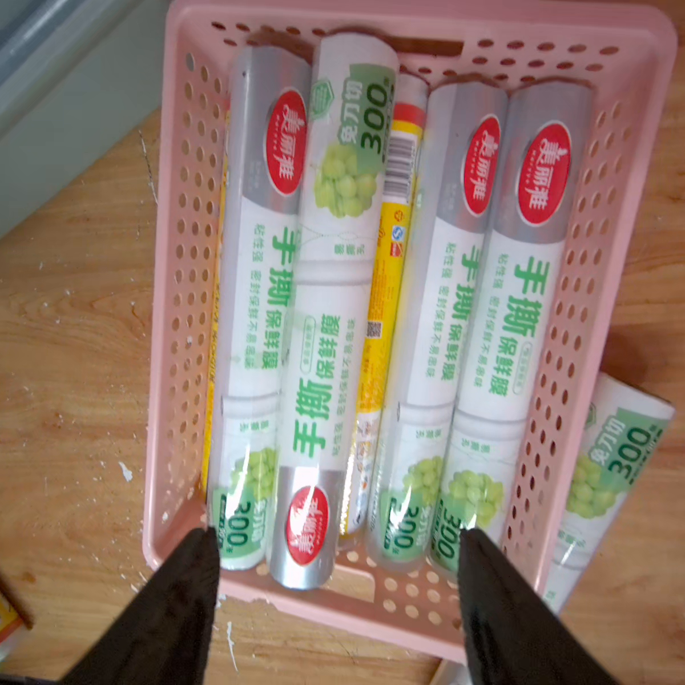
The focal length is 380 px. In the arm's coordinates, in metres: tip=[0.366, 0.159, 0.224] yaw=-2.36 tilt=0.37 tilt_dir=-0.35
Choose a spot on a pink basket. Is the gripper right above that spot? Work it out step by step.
Pink basket: pixel (609, 46)
Spot straight below the gripper: (389, 380)
Error right in the picture ≈ 0.105 m
Error up in the picture ≈ 0.168 m
Picture right, in the arm's axes = (cos(yaw), sin(yaw)) = (cos(-2.36), sin(-2.36)) = (-0.710, -0.704)
Picture up, in the arm's axes = (-sin(yaw), cos(yaw)) = (0.704, -0.710)
Move = error right × picture right + error up × picture up = 0.105 × (-0.710, -0.704) + 0.168 × (0.704, -0.710) = (0.044, -0.193) m
Target = tip + move = (0.366, 0.159) + (0.044, -0.193) = (0.410, -0.034) m
Distance to move = √(0.044² + (-0.193)²) = 0.198 m
Lined up (within 0.02 m)? 0.198 ≥ 0.02, so no
